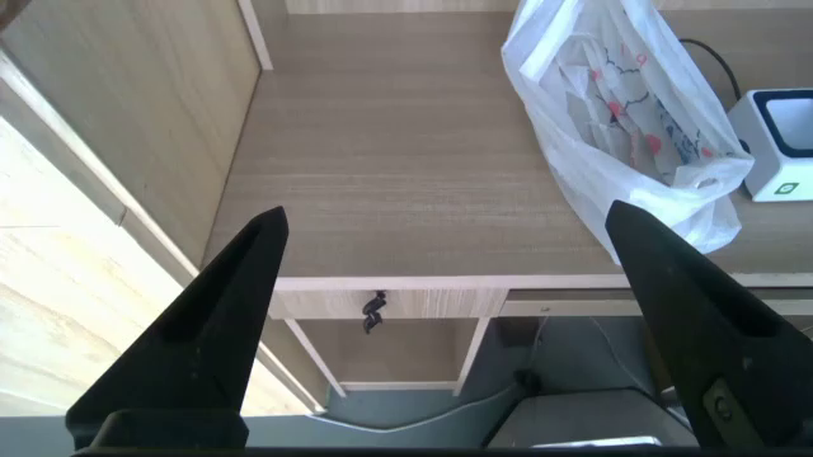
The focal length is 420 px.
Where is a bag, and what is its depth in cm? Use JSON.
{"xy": [628, 108], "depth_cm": 50.4}
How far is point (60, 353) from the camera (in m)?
0.550
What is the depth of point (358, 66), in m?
0.580
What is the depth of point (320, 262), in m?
0.412
